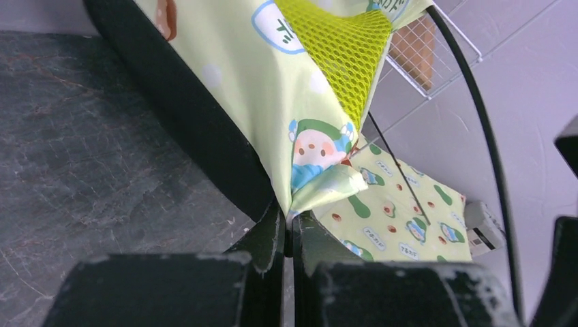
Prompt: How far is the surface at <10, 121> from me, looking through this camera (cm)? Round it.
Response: About 32cm

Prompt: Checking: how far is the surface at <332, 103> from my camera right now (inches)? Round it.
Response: About 5in

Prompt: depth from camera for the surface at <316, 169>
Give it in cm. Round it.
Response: About 12cm

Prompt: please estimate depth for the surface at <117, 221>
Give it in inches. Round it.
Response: About 13in

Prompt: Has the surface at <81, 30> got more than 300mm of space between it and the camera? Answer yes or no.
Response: Yes

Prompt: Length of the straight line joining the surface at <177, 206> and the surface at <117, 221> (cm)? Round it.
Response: About 7cm

